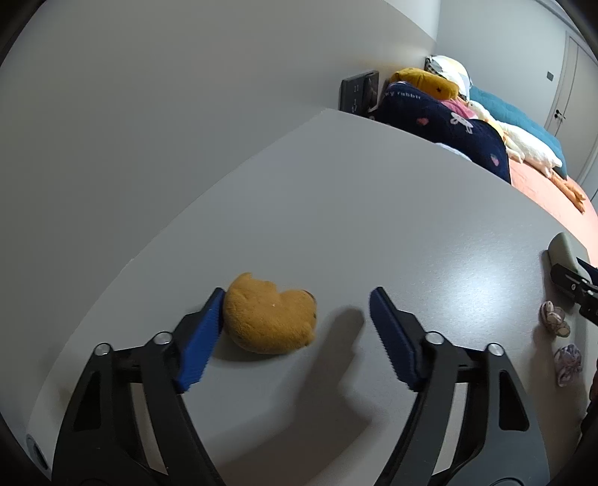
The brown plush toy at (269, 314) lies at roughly 10 centimetres from the camera.
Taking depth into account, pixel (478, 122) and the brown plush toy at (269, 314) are 53 centimetres apart.
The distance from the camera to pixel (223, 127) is 17 centimetres.
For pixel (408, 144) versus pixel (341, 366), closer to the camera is pixel (341, 366).
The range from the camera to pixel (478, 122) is 33 centimetres.
